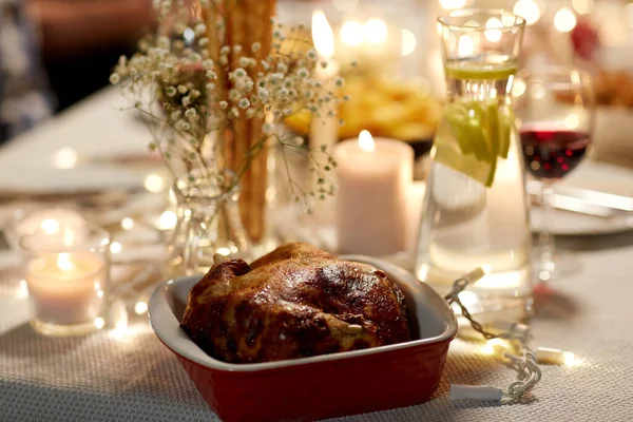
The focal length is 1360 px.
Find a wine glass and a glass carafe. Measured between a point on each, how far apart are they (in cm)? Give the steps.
Wine glass: at (553, 140), depth ≈ 126.5 cm
Glass carafe: at (479, 170), depth ≈ 113.5 cm
Difference in the image plane ≈ 9.0 cm
Depth difference = 126.5 − 113.5 = 13.0 cm
Straight-line distance = √(difference in the image plane² + depth difference²) = √(9.0² + 13.0²) = 15.8 cm
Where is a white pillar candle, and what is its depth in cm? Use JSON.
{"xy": [372, 194], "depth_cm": 130.7}
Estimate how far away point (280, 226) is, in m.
1.392
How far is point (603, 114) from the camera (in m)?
1.667
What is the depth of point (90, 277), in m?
1.173
